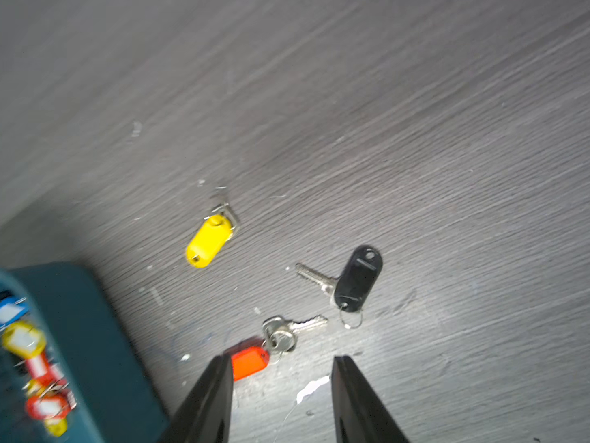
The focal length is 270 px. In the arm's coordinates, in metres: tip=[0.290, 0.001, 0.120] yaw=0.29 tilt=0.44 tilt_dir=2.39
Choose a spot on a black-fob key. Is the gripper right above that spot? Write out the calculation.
Black-fob key: at (356, 280)
Where the gripper would land: (328, 268)
Offset right in the image ≈ 0.022 m
Offset up in the image ≈ -0.007 m
Image right, in the arm's axes = (cos(yaw), sin(yaw)) = (cos(0.29), sin(0.29)) = (0.958, 0.286)
Image up, in the arm's axes = (-sin(yaw), cos(yaw)) = (-0.286, 0.958)
Move = offset right × image right + offset up × image up = 0.022 × (0.958, 0.286) + (-0.007) × (-0.286, 0.958) = (0.023, 0.000) m
Goal = tip + move = (0.290, 0.001) + (0.023, 0.000) = (0.313, 0.001) m
Distance to move = √(0.023² + 0.000²) = 0.023 m
Lined up (within 0.02 m)? 0.023 ≥ 0.02, so no
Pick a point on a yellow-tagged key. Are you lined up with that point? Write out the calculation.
Yellow-tagged key: at (221, 225)
Where the gripper would land: (328, 268)
Offset right in the image ≈ -0.085 m
Offset up in the image ≈ 0.029 m
Image right, in the arm's axes = (cos(yaw), sin(yaw)) = (cos(0.29), sin(0.29)) = (0.958, 0.286)
Image up, in the arm's axes = (-sin(yaw), cos(yaw)) = (-0.286, 0.958)
Move = offset right × image right + offset up × image up = -0.085 × (0.958, 0.286) + 0.029 × (-0.286, 0.958) = (-0.090, 0.003) m
Goal = tip + move = (0.290, 0.001) + (-0.090, 0.003) = (0.200, 0.004) m
Distance to move = √((-0.090)² + 0.003²) = 0.090 m
Lined up (within 0.02 m)? 0.090 ≥ 0.02, so no
